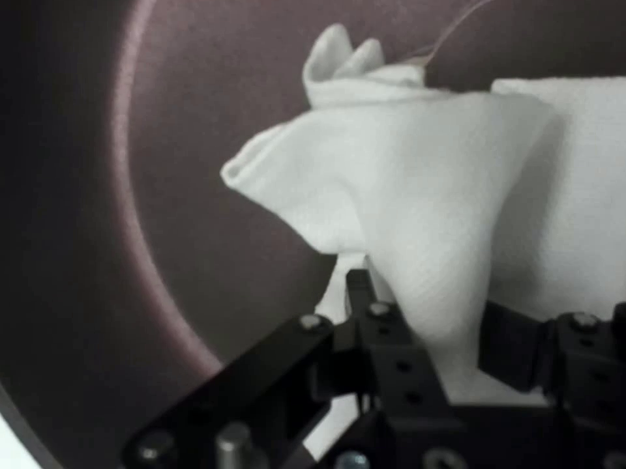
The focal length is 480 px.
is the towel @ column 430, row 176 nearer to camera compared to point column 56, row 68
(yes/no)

Yes.

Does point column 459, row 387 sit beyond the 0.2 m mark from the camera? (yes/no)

No.

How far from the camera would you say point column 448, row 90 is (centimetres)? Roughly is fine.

16 cm.

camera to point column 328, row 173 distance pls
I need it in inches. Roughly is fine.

6 in.

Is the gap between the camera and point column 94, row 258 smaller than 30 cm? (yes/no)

Yes.

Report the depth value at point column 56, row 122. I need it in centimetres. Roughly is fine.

17 cm.

